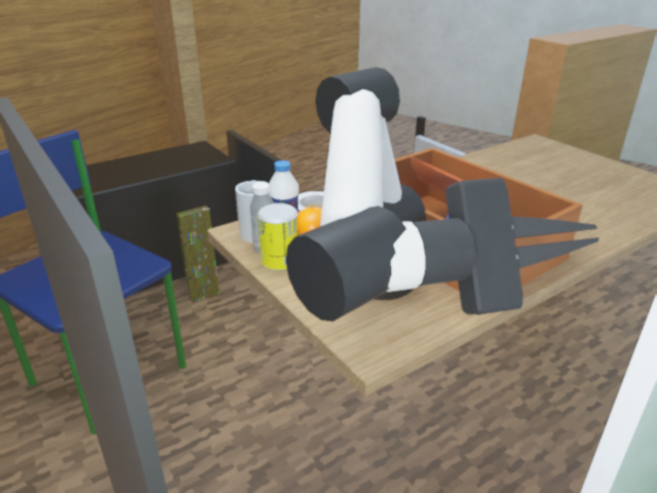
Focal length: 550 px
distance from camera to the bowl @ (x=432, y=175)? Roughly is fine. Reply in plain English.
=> Approximately 1.09 meters.
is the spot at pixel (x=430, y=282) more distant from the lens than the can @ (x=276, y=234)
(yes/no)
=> No.
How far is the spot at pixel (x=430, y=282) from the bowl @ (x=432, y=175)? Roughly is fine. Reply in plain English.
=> Looks like 0.53 meters.
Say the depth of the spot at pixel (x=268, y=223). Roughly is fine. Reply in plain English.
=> Roughly 0.99 meters from the viewpoint.
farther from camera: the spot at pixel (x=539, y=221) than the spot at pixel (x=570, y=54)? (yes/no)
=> No.
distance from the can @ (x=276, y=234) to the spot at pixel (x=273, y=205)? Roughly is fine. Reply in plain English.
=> Around 0.07 meters, point to point.
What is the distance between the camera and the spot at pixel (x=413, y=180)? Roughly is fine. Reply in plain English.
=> It's 1.27 meters away.
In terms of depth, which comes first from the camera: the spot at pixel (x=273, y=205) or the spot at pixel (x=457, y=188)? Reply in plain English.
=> That's the spot at pixel (x=457, y=188).
